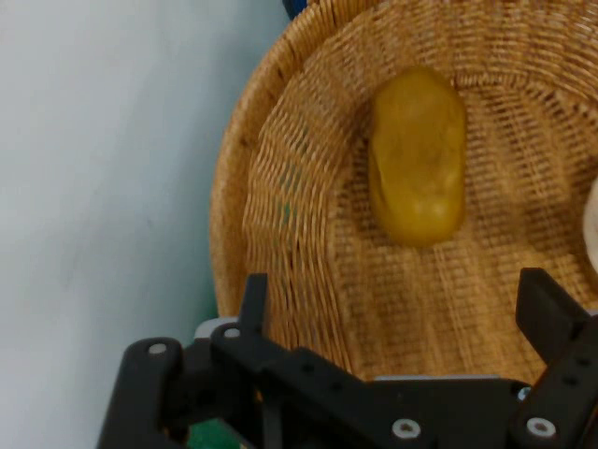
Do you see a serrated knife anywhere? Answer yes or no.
No.

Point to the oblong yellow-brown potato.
(419, 158)

